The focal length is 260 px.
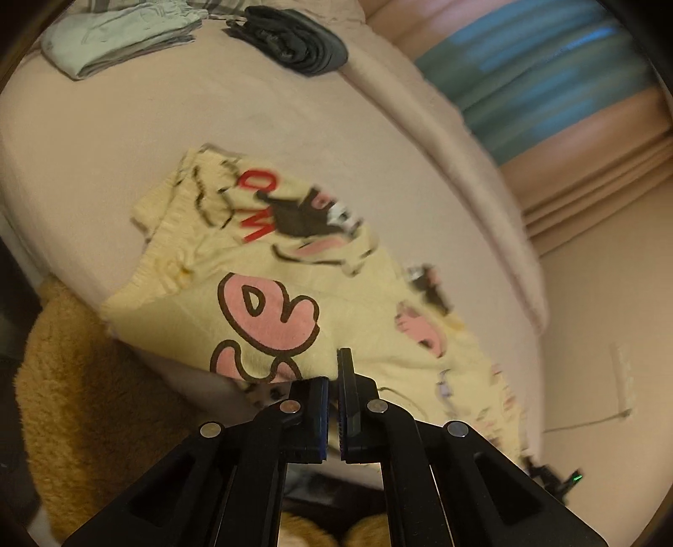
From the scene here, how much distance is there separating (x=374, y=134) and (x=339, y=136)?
134mm

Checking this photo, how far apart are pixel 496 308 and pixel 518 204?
3.890 feet

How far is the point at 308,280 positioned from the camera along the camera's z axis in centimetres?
17.2

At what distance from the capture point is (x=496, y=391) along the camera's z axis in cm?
34.3

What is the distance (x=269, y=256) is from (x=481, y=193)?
2.237ft

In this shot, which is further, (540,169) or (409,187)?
(540,169)

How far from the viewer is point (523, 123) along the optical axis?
2.948 feet

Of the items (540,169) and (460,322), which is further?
(540,169)

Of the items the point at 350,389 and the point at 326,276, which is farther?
the point at 326,276

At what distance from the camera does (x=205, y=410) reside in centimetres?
11.7

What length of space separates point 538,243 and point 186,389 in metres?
1.905

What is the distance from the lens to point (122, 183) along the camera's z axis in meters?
0.126

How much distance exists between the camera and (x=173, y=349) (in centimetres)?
9.6

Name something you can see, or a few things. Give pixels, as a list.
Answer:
- yellow cartoon-print pants (293, 295)
- blue curtain panel (543, 75)
- shaggy golden-brown rug (84, 399)
- folded dark grey garment (293, 42)
- wide bed (105, 138)
- folded pale grey-green garment (114, 42)

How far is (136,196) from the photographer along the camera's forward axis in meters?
0.132

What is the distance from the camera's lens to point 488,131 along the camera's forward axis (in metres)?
1.014

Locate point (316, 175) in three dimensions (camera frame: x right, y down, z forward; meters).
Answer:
(-0.019, -0.119, 0.260)

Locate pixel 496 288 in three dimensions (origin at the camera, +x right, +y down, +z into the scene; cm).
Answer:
(40.0, 0.3, 55.4)
